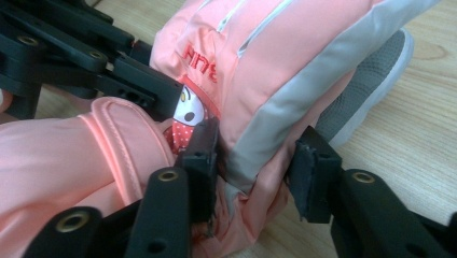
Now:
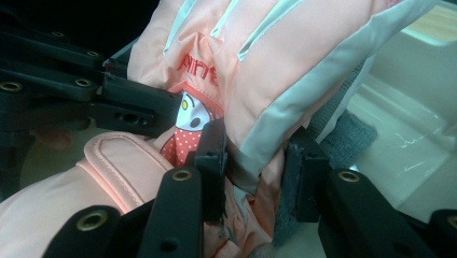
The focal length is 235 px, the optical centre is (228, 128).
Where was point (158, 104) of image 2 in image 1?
moved
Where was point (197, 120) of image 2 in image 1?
moved
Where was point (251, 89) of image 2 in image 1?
moved
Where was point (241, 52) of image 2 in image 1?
moved
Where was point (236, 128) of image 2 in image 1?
moved
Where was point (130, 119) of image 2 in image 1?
moved
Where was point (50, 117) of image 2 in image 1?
moved
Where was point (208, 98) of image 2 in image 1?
moved
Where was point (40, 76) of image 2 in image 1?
moved
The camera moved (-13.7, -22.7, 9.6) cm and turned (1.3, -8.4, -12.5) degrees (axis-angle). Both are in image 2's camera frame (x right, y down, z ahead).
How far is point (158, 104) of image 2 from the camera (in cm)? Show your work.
Same point in image 1: it moved, so can't triangulate
Depth ≈ 9.4 cm
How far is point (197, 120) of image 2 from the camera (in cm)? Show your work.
Same point in image 1: it moved, so can't triangulate
Depth ≈ 9.3 cm
